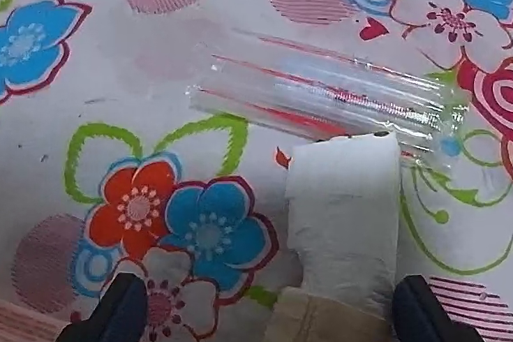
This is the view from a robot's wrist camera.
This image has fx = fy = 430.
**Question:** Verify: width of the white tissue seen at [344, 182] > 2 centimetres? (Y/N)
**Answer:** Y.

